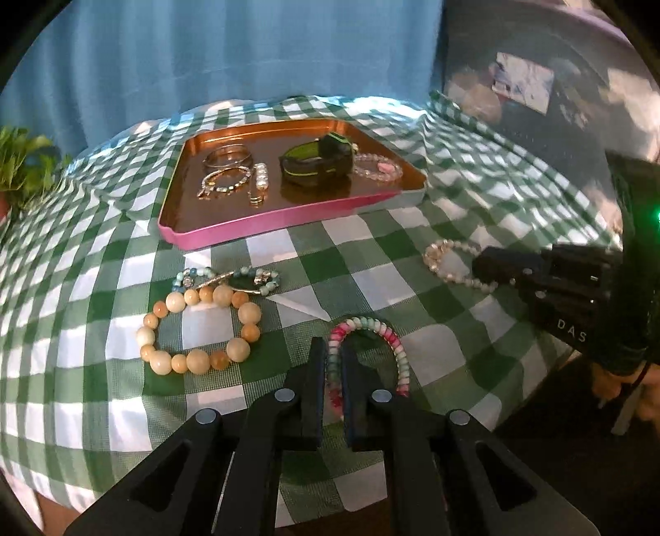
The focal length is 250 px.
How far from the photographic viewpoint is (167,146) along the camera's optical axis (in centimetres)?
31.7

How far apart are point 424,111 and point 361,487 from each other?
723mm

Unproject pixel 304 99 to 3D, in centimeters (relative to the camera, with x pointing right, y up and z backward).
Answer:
(-5.7, 38.8, -44.6)

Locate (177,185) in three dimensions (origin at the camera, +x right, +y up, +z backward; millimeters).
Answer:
(-162, 98, -218)

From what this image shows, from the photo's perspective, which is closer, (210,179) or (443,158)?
(210,179)

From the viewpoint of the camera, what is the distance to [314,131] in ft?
1.156

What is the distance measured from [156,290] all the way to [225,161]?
0.199 metres

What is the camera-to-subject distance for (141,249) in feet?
0.537

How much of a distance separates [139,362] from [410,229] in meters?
0.216

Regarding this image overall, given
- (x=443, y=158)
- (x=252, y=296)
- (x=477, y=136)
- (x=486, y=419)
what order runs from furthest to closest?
(x=477, y=136), (x=443, y=158), (x=252, y=296), (x=486, y=419)

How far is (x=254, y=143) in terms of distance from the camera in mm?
311

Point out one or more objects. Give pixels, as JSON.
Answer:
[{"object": "potted plant", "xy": [24, 161]}, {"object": "pink-and-mint bead bracelet", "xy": [383, 335]}]

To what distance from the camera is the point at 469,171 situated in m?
0.306

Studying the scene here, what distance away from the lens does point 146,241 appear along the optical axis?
0.555ft

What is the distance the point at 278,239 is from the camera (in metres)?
0.181

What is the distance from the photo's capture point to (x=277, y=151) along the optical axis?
29.3 cm

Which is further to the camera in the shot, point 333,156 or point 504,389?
point 333,156

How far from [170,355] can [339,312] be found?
0.101 m
